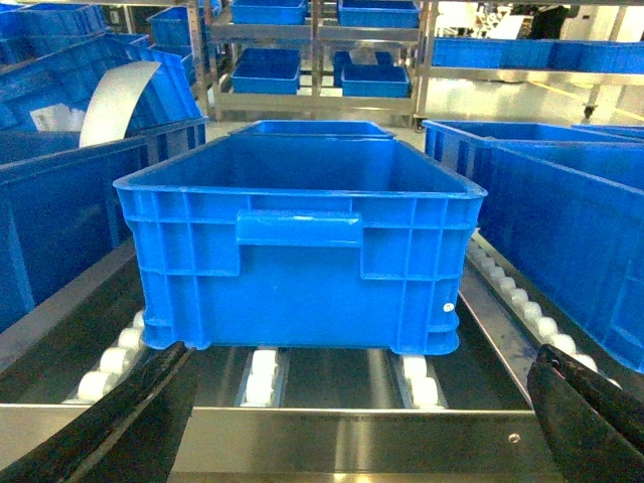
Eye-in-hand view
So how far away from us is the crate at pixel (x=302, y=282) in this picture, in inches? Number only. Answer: 14.1
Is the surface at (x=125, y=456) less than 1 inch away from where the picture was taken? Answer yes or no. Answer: No.
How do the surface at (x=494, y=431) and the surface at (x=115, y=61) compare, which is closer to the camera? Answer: surface at (x=494, y=431)
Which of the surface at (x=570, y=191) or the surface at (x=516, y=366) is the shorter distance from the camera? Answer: surface at (x=516, y=366)
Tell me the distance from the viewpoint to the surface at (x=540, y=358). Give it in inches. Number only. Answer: 3.9
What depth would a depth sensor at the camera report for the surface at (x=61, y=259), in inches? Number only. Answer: 18.8
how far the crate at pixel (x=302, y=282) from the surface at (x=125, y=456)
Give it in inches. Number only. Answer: 11.3
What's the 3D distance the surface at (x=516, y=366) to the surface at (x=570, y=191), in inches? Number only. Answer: 9.3
